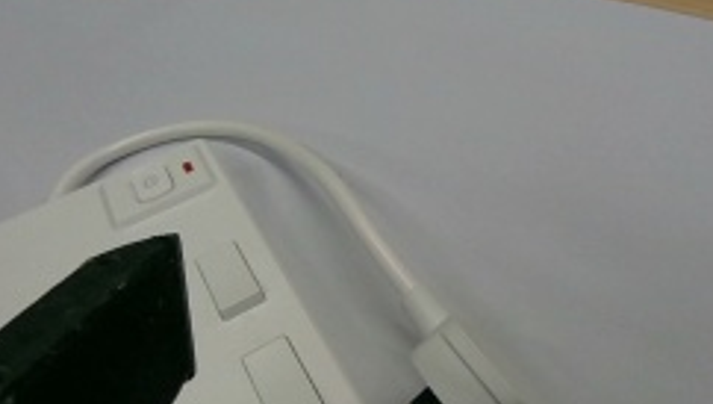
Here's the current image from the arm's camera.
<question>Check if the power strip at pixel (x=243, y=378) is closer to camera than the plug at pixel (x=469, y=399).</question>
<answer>No.</answer>
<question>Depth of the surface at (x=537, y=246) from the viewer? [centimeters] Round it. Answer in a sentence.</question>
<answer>Measured from the camera, the surface at (x=537, y=246) is 22cm away.</answer>
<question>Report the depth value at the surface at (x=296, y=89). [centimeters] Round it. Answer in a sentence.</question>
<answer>The depth of the surface at (x=296, y=89) is 31cm.</answer>
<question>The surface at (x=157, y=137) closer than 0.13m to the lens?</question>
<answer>No.</answer>
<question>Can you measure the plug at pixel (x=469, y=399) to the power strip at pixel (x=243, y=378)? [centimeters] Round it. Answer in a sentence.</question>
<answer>The distance of the plug at pixel (x=469, y=399) from the power strip at pixel (x=243, y=378) is about 6cm.</answer>
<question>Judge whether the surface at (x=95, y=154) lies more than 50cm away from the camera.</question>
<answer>No.</answer>
